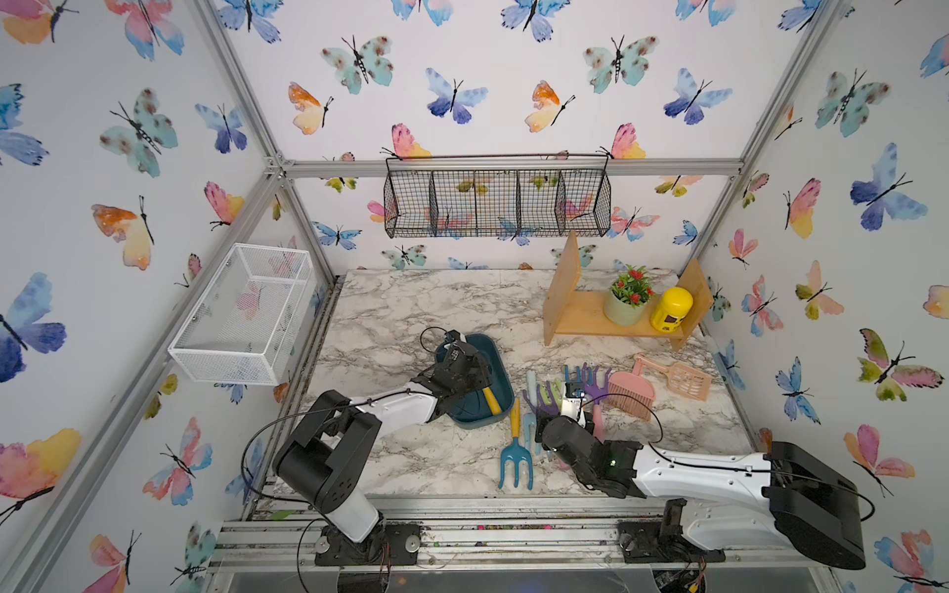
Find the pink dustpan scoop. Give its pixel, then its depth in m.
(696, 384), 0.982 m
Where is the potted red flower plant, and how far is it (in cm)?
(629, 295), 92.1 cm
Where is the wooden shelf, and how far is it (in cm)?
(568, 311), 104.7 cm
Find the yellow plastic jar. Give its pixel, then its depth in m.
(676, 303), 0.923 m
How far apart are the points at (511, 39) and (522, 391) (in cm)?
79.3
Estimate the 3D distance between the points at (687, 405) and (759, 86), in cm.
75.7
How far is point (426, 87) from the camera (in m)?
0.84
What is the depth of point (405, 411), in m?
0.58
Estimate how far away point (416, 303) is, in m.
1.17
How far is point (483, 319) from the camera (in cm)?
112.4
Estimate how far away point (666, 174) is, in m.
1.00
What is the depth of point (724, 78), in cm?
81.9
